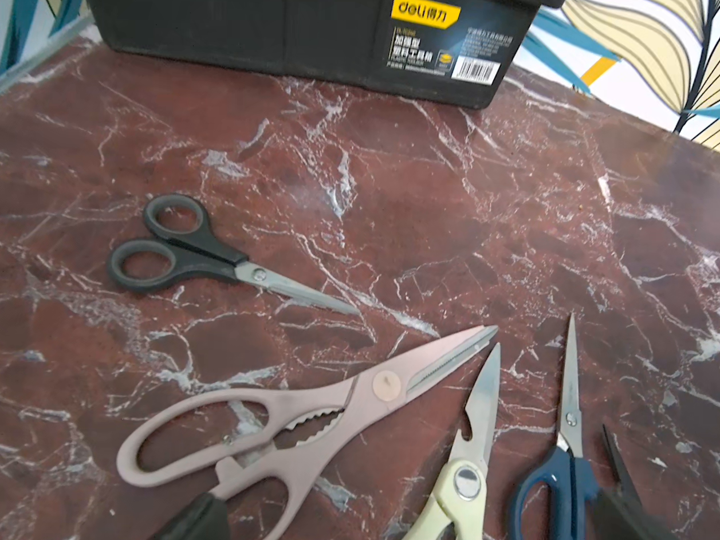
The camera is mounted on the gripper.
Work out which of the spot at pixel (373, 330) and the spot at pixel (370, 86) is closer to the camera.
The spot at pixel (373, 330).
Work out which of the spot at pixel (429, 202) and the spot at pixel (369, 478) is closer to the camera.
The spot at pixel (369, 478).
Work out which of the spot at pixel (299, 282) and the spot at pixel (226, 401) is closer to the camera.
The spot at pixel (226, 401).
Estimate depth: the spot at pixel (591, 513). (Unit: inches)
7.8 in.
